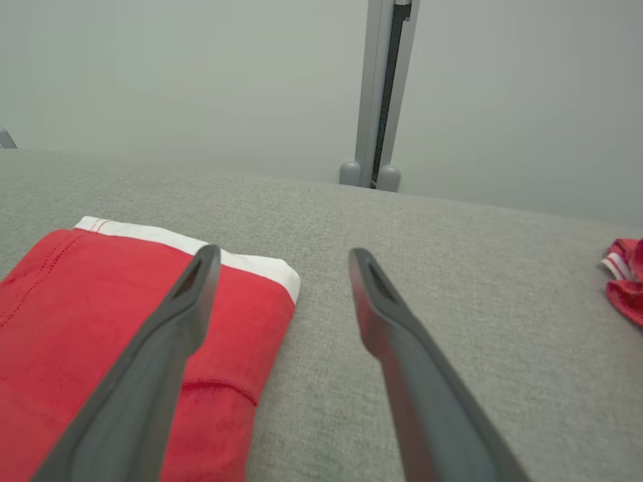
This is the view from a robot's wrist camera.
Query: what depth is the spot at pixel (498, 274) at
In cm, please. Answer in JSON.
Result: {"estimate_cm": 24.3}
Query: Can you estimate how far the spot at pixel (498, 274) is from the spot at pixel (639, 195) in cm? Answer in JSON.
Result: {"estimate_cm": 46.3}
Query: I need the actual distance from the spot at pixel (522, 303) to the spot at pixel (523, 266), not the on-screen one. In cm, please. Answer in JSON.
Result: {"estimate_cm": 4.0}
Query: The spot at pixel (639, 195) is how far from the camera in cm? Answer in JSON.
Result: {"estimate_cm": 52.2}
Query: What depth does the camera see the spot at pixel (286, 458) at in cm? Answer in JSON.
Result: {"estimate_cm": 14.8}
Query: how far is the spot at pixel (286, 458) from the spot at pixel (263, 105) in real life
In cm, please. Answer in JSON.
Result: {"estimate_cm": 55.7}
